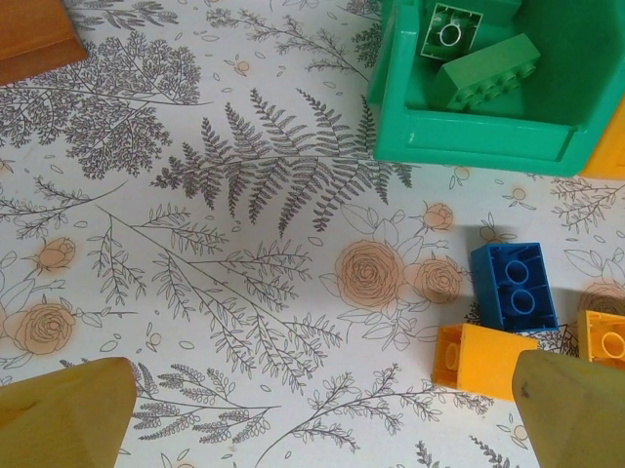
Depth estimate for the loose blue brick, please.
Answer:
207 mm, roughly.
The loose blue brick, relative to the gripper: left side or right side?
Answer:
I'd say right.
